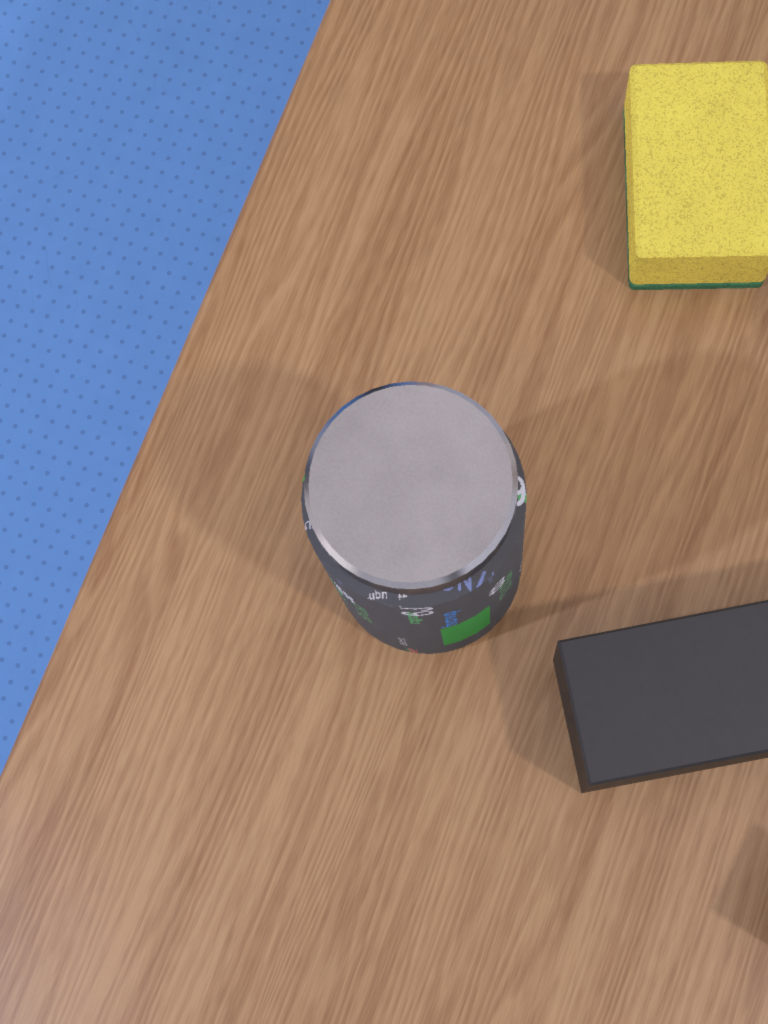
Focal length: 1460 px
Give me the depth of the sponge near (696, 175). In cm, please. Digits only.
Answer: 64.4
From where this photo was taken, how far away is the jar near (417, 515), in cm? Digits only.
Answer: 51.2
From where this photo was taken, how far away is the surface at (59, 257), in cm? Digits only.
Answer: 165.0
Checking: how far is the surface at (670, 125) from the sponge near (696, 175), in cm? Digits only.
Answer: 2.7
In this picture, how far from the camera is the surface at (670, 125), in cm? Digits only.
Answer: 65.1
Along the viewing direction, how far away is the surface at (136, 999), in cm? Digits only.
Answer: 61.8
